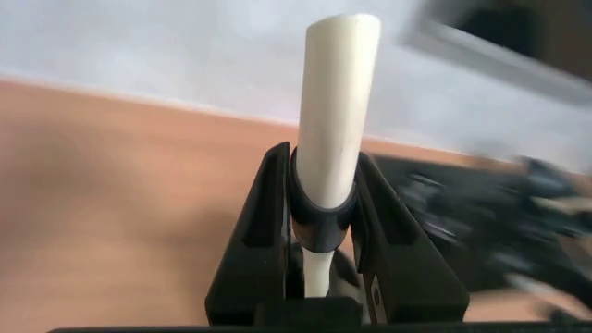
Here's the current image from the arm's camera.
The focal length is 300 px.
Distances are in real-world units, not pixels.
- Determine the distance from point x=486, y=280 to point x=91, y=309.
- roughly 854 mm
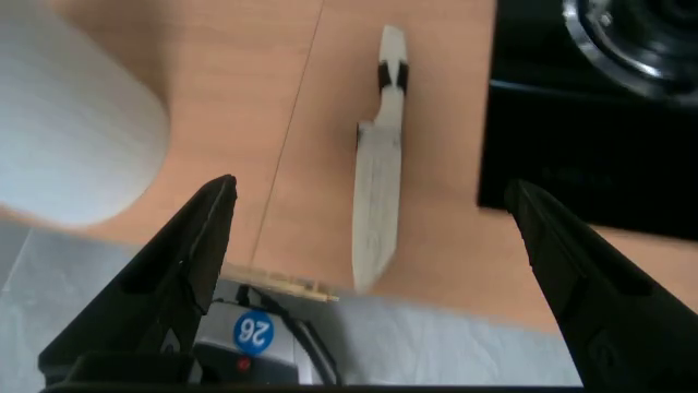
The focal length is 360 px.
- Determine the distance from point x=426, y=367 to point x=34, y=283.
- roughly 1339 mm
